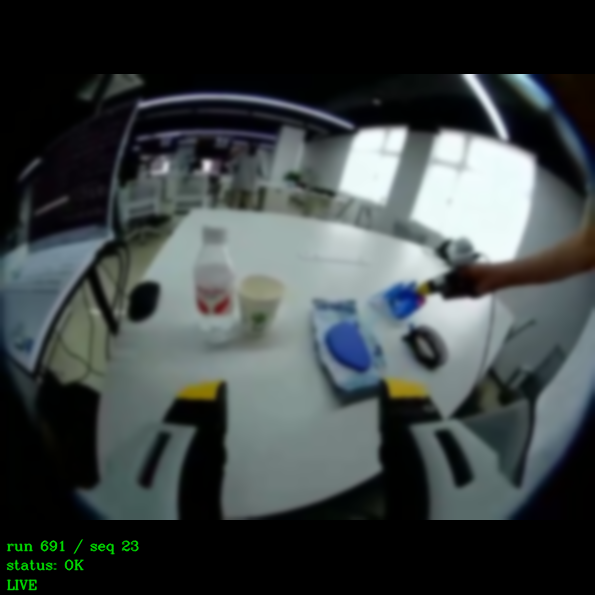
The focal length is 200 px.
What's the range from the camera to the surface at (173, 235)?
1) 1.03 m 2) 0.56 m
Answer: 2
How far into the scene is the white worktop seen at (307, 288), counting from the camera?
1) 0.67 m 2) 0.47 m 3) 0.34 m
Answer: 2
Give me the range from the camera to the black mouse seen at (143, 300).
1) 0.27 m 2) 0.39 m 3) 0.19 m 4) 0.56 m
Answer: 1
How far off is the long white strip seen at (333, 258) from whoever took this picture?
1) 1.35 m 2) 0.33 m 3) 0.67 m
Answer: 3
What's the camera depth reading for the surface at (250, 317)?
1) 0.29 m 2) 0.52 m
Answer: 1
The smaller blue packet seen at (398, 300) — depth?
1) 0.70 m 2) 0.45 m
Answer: 2
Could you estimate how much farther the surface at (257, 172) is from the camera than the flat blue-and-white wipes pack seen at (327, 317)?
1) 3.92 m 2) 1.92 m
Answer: 2
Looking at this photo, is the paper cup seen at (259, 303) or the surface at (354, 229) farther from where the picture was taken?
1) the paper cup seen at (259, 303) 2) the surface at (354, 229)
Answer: 2
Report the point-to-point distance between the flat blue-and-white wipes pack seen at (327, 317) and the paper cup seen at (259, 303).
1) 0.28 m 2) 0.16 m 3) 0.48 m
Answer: 2
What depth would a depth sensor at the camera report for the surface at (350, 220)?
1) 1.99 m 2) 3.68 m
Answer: 2
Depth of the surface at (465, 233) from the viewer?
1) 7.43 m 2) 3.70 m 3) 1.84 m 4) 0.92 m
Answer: 3
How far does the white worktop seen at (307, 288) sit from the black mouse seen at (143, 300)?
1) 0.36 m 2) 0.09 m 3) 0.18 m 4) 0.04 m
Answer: 1
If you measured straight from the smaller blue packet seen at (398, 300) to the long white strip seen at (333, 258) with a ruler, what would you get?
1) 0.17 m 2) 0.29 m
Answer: 2
